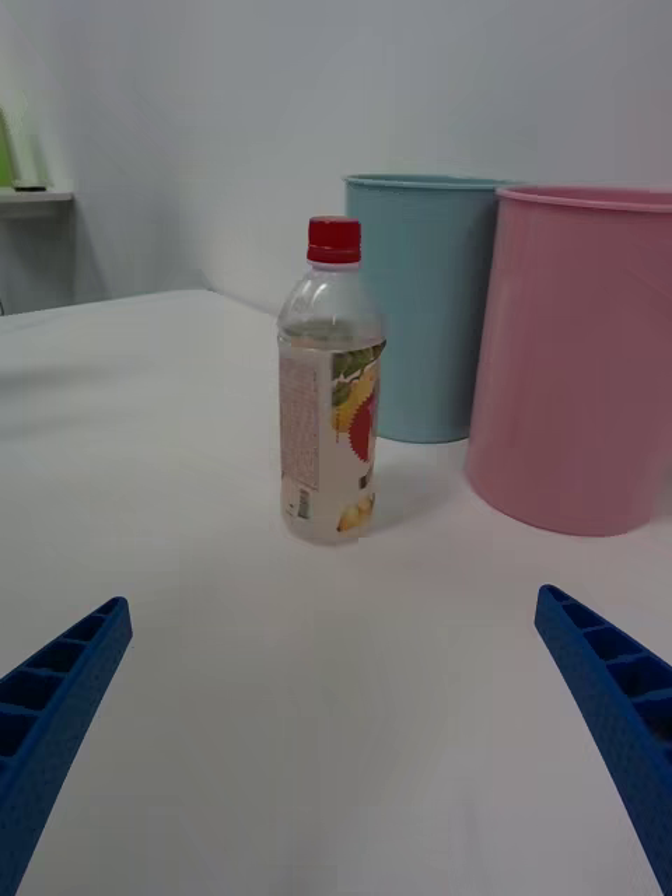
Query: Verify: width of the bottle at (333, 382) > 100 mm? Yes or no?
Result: No
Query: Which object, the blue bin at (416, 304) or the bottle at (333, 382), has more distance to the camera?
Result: The blue bin
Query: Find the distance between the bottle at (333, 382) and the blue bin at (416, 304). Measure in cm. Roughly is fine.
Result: Approx. 16 cm
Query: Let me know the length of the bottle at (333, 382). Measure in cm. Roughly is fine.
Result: Approx. 21 cm
